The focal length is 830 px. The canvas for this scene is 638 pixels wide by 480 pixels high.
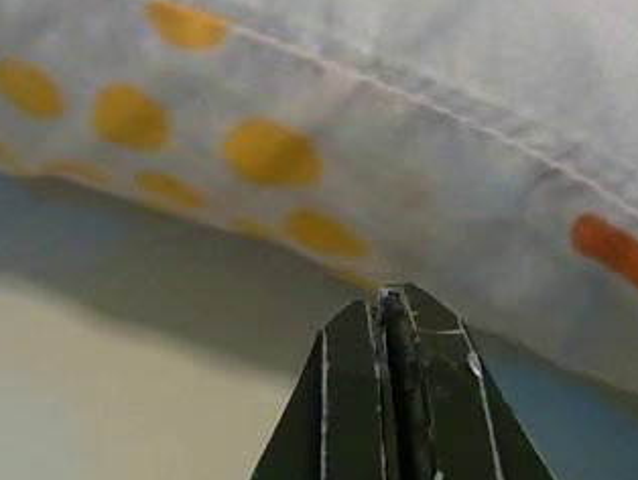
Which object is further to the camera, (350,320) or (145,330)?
(145,330)

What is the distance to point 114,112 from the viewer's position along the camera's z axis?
6.03 inches

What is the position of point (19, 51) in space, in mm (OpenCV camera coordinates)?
(-55, -35, 155)

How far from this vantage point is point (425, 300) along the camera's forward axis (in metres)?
0.10

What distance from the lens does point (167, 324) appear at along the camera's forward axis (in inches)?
8.89

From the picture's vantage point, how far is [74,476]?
8.31 inches

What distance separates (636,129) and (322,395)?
68 millimetres

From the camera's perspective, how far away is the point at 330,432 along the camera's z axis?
7.7cm

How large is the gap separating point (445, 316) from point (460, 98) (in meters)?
0.05

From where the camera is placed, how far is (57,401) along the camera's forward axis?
223 millimetres

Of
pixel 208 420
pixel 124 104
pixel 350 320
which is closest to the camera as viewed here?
pixel 350 320

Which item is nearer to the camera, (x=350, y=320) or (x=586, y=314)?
(x=350, y=320)

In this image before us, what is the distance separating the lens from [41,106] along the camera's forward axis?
0.16 metres

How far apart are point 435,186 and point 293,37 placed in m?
0.03

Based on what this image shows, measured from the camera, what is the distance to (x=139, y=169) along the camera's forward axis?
162mm

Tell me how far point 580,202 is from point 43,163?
0.11 metres

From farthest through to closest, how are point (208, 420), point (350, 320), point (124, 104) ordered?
point (208, 420) → point (124, 104) → point (350, 320)

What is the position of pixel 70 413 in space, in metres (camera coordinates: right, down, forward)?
(-0.066, 0.046, 0.220)

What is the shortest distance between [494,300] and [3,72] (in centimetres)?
10.1

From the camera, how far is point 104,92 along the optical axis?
0.497 ft

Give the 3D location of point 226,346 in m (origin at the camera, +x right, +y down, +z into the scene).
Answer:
(-0.024, 0.028, 0.219)

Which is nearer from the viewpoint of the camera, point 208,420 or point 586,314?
point 586,314
